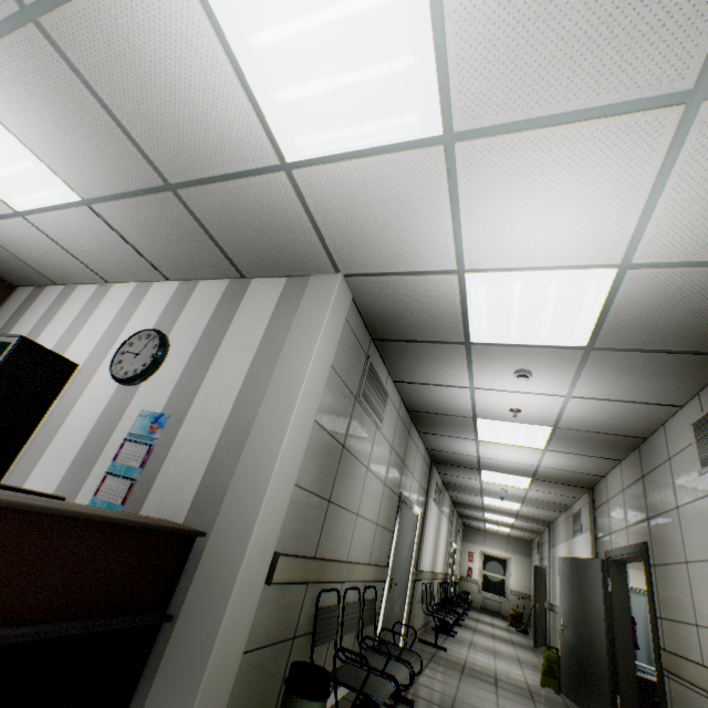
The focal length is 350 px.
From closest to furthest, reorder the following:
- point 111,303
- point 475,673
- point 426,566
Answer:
point 111,303
point 475,673
point 426,566

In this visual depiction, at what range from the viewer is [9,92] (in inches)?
88.3

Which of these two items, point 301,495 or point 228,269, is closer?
point 301,495

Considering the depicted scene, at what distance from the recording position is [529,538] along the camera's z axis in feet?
50.6

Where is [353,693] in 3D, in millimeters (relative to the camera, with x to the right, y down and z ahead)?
(-6, 3554, 3711)

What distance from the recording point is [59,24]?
1.82 meters

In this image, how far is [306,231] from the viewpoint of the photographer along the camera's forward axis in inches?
105

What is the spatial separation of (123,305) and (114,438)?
166cm

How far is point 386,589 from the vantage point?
487 centimetres

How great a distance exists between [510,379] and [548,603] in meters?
10.5

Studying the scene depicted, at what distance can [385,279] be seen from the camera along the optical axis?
2.92 m

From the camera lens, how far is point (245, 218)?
271cm

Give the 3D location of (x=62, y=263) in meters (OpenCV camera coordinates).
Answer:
(-3.33, -1.03, 4.04)

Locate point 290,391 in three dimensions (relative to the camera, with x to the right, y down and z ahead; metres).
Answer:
(-0.46, 0.27, 2.54)

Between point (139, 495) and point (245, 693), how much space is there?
141 centimetres

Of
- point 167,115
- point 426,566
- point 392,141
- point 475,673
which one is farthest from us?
point 426,566

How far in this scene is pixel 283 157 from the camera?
219 cm

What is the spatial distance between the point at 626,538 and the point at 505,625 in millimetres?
11498

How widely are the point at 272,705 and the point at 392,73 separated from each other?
3866 millimetres

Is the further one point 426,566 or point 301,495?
point 426,566

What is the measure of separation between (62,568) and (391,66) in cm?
265

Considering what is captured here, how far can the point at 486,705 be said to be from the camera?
4434 millimetres

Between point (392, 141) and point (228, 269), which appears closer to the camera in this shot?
point (392, 141)
